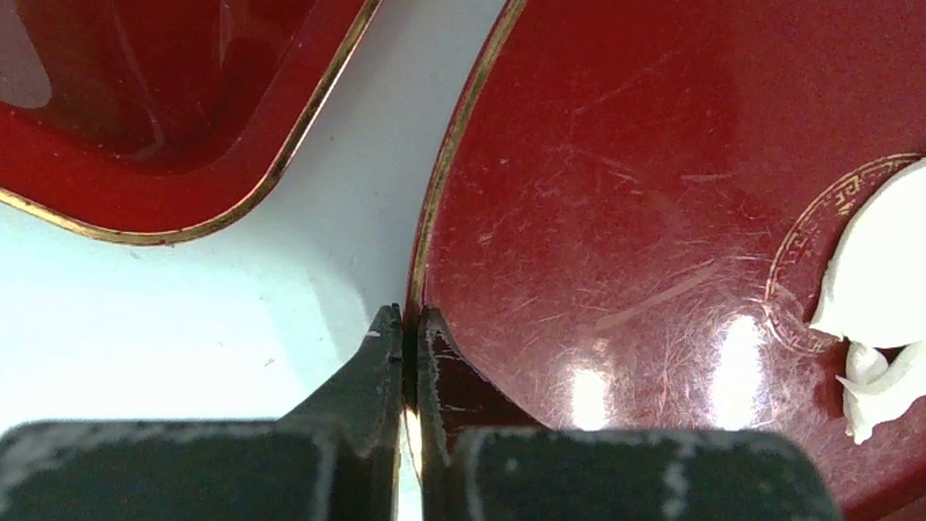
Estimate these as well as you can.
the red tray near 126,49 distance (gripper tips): 89 mm
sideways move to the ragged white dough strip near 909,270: 153 mm to the right
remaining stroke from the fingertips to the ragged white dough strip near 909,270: 28 mm
